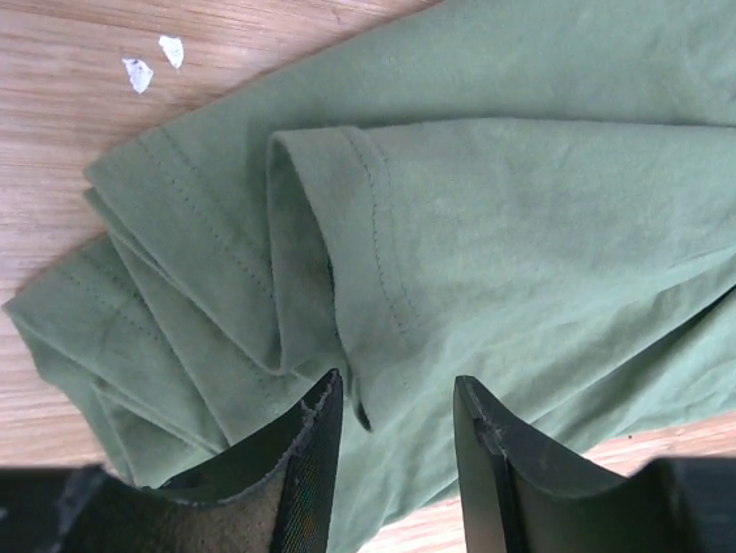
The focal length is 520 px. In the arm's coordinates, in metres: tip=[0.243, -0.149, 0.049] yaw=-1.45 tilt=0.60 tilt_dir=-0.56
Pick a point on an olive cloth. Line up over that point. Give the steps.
Olive cloth: pixel (558, 201)
Going straight down, the gripper lands at: (389, 364)
Gap right in the image ≈ 0.058 m
Gap up in the image ≈ 0.045 m
Image right, in the arm's axes = (cos(yaw), sin(yaw)) = (cos(-1.45), sin(-1.45)) = (0.121, -0.993)
Image up, in the arm's axes = (-sin(yaw), cos(yaw)) = (0.993, 0.121)
Move = gap right × image right + gap up × image up = 0.058 × (0.121, -0.993) + 0.045 × (0.993, 0.121) = (0.052, -0.052) m
Target = tip + move = (0.243, -0.149) + (0.052, -0.052) = (0.295, -0.201) m
Distance to move = √(0.052² + (-0.052)²) = 0.074 m
Lined up before the move (within 0.02 m)? 0.074 ≥ 0.02, so no
